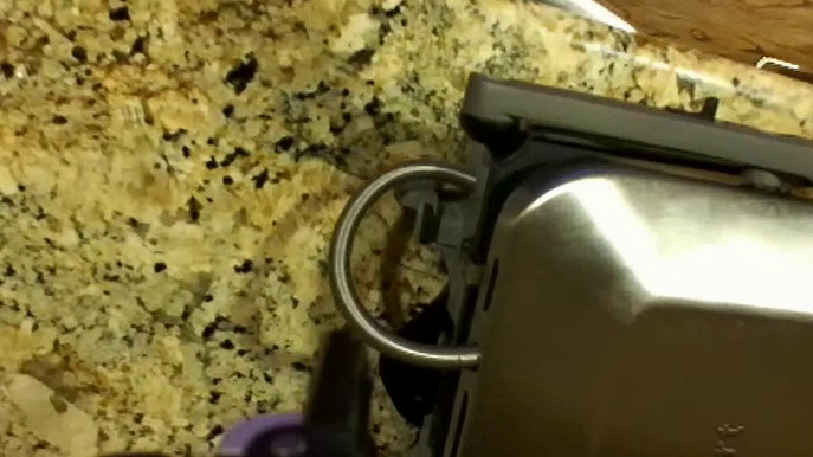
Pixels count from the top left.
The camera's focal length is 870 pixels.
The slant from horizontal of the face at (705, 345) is 3 degrees.
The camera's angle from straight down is 16 degrees.
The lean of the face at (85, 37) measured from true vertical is 90 degrees.
